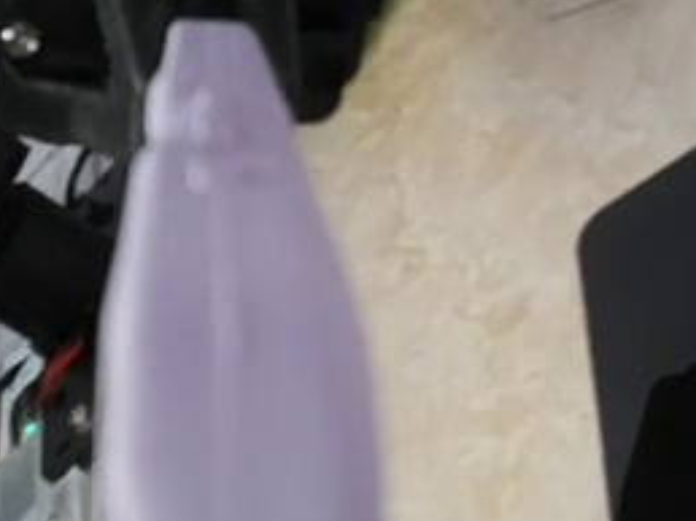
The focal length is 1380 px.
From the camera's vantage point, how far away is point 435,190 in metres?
0.489

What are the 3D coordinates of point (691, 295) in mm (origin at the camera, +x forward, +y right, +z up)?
(355, 89, -10)

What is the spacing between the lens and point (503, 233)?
44.5 centimetres

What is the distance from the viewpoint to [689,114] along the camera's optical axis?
15.91 inches

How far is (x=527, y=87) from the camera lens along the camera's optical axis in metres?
0.479

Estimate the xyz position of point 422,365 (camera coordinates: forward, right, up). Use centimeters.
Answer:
(44.0, 2.4, -3.3)

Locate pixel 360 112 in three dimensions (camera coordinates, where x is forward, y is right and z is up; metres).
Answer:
(0.565, 0.005, 0.061)

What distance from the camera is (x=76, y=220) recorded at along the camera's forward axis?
635mm

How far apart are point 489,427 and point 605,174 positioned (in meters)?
0.086

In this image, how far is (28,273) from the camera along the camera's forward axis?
0.609 m

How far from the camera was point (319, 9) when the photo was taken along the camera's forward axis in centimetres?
27.6

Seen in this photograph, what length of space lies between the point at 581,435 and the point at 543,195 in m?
0.097

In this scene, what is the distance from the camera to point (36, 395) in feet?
2.089

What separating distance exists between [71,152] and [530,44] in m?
0.365

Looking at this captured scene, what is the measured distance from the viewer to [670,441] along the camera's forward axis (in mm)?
333
